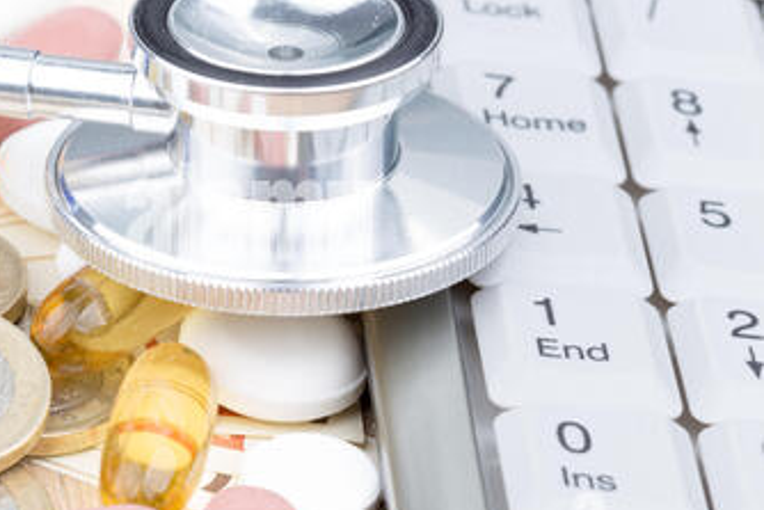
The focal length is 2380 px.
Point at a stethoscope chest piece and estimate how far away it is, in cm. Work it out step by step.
Pixel: (287, 149)
Opposite edges: (53, 149), (506, 149)
Span in the image = 506 - 53 = 453 px
Physical span ≈ 4.2 cm
Depth = focal length × physical span / span in the image = 2380 × 4.2 / 453 = 22.1 cm
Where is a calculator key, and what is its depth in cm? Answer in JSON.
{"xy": [602, 481], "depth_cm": 20.9}
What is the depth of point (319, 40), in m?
0.227
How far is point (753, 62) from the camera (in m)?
0.268
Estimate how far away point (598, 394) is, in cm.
21.8
